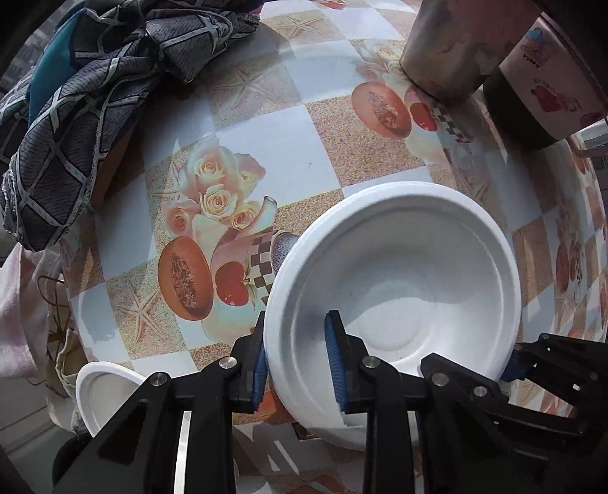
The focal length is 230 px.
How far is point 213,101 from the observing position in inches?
5.23

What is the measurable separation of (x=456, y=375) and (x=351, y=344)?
4.6cm

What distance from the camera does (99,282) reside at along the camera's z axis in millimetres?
136

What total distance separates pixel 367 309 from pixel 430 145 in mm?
118

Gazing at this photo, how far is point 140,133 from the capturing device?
0.444 ft

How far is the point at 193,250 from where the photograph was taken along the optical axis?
134mm

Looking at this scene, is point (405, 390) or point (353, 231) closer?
point (405, 390)

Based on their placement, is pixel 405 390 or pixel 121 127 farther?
pixel 121 127

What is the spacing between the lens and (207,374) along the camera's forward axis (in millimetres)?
69

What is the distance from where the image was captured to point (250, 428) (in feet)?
0.43

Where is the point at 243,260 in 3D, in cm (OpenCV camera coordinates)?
(-3.2, 0.1, 13.3)

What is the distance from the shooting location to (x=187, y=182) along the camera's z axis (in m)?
0.13

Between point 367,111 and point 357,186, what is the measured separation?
0.06 metres

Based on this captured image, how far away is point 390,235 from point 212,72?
179 millimetres

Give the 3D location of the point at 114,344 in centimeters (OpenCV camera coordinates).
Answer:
(-14.8, 6.9, 13.5)

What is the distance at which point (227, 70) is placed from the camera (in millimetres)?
132

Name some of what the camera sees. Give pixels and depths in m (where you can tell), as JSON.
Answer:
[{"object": "dark checked cloth", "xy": [84, 94]}, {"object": "pink mug", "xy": [547, 88]}, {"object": "white bowl", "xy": [399, 273], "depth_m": 0.126}, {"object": "metal tumbler", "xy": [448, 48]}, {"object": "bag", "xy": [26, 304]}]

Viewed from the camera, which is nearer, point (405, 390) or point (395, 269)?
point (405, 390)
